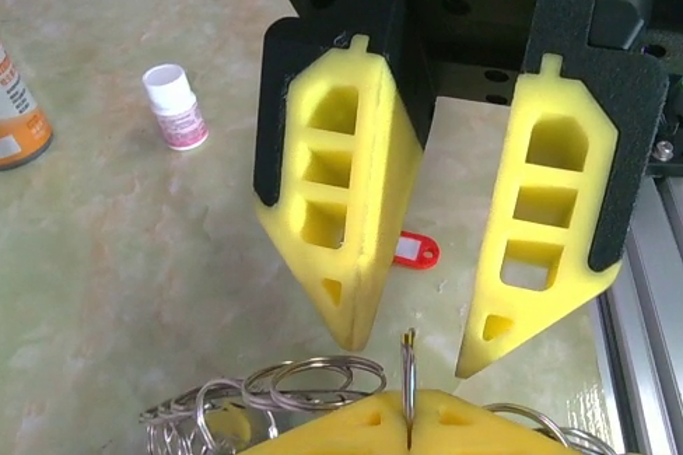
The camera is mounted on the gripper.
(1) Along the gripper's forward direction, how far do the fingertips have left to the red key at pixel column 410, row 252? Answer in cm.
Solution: 18.4 cm
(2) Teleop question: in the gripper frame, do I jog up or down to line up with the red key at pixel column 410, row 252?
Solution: down
